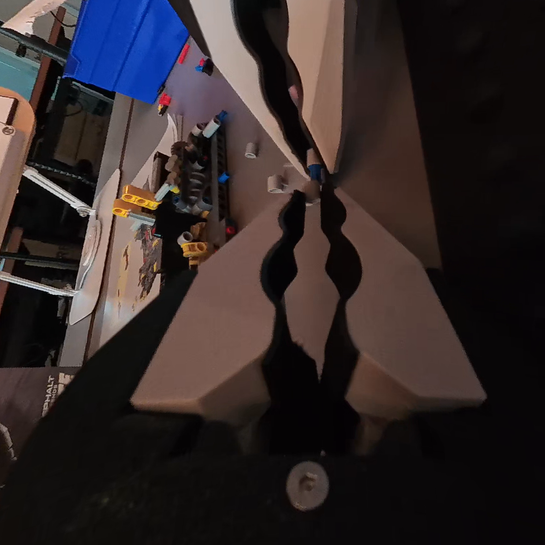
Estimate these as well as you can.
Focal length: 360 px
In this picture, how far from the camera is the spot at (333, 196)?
roughly 12.4 centimeters
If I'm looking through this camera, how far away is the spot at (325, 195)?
roughly 12.9 centimeters
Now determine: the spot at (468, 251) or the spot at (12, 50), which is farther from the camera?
the spot at (12, 50)
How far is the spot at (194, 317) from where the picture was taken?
roughly 8.6 centimeters
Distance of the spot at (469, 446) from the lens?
roughly 5.7 centimeters
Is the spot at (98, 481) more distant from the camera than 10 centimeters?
nope
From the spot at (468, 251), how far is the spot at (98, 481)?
roughly 9.5 centimeters
